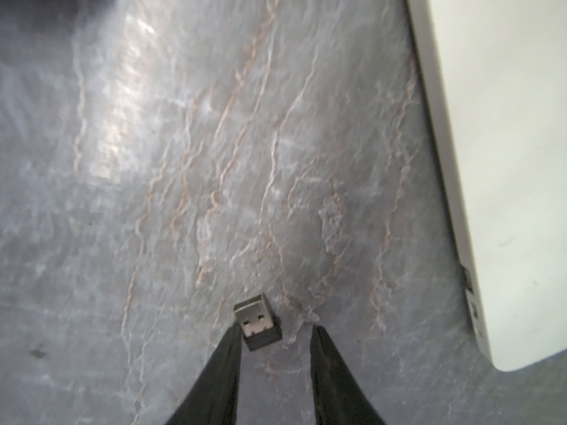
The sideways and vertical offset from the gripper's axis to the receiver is 0.3 inches left and 0.3 inches up.
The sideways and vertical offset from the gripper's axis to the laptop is 3.2 inches right and 2.6 inches up.
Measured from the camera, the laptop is 2.8 inches away.
